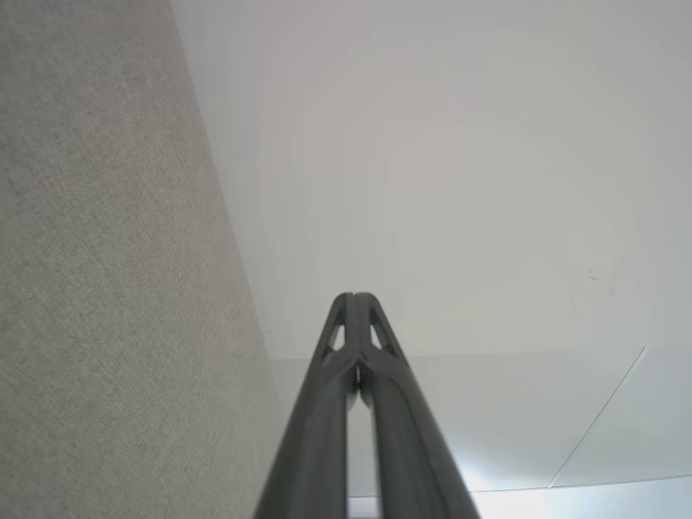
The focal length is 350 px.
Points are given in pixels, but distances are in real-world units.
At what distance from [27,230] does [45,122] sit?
0.046m

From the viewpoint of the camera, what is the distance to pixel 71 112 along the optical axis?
156mm

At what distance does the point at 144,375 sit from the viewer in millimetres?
208

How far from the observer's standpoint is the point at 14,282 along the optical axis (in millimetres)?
133

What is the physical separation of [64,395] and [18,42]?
147 mm

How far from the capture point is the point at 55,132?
0.148 metres

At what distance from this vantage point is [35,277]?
14.2cm

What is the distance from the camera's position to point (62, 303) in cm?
15.4

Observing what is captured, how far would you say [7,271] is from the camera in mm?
131

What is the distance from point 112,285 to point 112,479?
0.102 m

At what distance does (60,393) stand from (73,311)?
0.036 m

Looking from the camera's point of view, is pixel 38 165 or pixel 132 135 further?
pixel 132 135

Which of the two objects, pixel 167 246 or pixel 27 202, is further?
pixel 167 246

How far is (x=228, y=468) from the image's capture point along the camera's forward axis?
331 mm

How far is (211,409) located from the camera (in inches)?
11.41

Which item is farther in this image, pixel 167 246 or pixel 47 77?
pixel 167 246

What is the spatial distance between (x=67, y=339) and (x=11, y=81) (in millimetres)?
107

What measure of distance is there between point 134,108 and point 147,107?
0.013 meters

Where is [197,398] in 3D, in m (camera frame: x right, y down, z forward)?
(-0.112, 0.104, 0.268)

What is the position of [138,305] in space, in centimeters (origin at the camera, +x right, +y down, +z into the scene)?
(-11.7, 2.6, 20.2)

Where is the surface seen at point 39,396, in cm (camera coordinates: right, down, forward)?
(-12.6, 5.7, 14.5)
